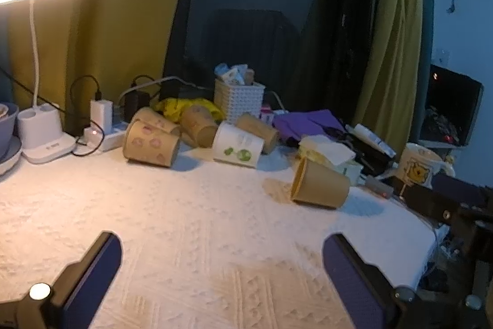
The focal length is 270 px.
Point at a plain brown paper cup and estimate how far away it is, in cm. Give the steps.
Pixel: (257, 125)
Endpoints: (242, 114), (275, 146)
Size in pixels = sqrt((275 - 242)^2 + (146 - 114)^2) = 46 px
Physical size ≈ 9.6 cm
Depth = focal length * physical size / size in pixels = 270 * 9.6 / 46 = 56.3 cm
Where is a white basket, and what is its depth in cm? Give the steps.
Pixel: (235, 100)
Endpoints: (214, 100), (261, 105)
Size in pixels = sqrt((261 - 214)^2 + (105 - 100)^2) = 47 px
Physical size ≈ 12.1 cm
Depth = focal length * physical size / size in pixels = 270 * 12.1 / 47 = 69.5 cm
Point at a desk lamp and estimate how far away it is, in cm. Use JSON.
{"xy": [42, 137], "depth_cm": 42.8}
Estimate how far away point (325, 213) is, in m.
0.39
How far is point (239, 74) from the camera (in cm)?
64.5
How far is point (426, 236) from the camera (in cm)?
34.9
